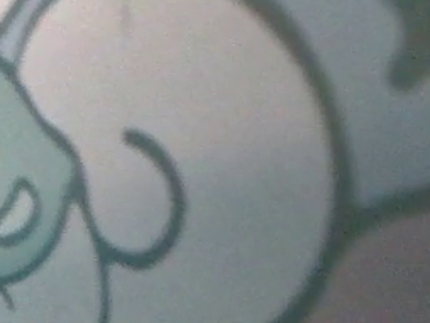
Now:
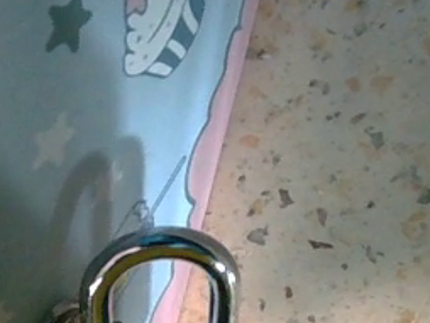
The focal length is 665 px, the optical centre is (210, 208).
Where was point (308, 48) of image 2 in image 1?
out of view
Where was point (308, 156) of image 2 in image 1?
out of view
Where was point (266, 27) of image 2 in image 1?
out of view
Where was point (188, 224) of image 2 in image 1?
out of view
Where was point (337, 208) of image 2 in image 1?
out of view
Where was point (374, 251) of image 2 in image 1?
out of view
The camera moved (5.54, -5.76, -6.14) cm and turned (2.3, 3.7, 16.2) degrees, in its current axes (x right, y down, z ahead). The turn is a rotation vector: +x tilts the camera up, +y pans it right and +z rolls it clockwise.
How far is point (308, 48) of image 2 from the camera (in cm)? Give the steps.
Same point in image 1: out of view, so can't triangulate
Depth ≈ 10.5 cm
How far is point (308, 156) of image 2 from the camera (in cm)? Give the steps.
Same point in image 1: out of view, so can't triangulate
Depth ≈ 11.1 cm
